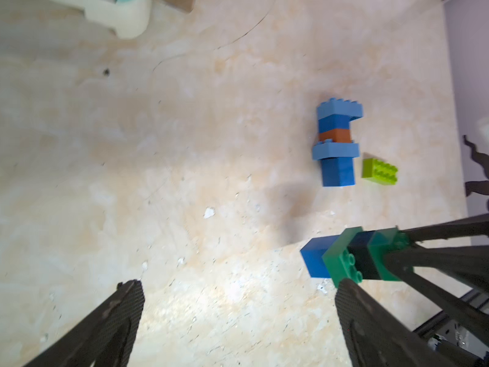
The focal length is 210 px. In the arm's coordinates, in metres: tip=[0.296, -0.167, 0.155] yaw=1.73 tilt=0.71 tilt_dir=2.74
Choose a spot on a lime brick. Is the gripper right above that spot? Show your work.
Lime brick: pixel (379, 171)
Going straight down, the gripper lands at: (183, 241)
Gap right in the picture: about 0.312 m
Gap up in the picture: about 0.083 m
Picture right, in the arm's axes = (cos(yaw), sin(yaw)) = (cos(1.73), sin(1.73)) = (-0.159, 0.987)
Picture up, in the arm's axes = (-sin(yaw), cos(yaw)) = (-0.987, -0.159)
Move = gap right * picture right + gap up * picture up = 0.312 * (-0.159, 0.987) + 0.083 * (-0.987, -0.159) = (-0.132, 0.295) m
Goal = tip + move = (0.296, -0.167) + (-0.132, 0.295) = (0.164, 0.128) m
Distance to move = sqrt((-0.132)^2 + 0.295^2) = 0.323 m
Lined up (within 0.02 m)? 0.323 >= 0.02, so no
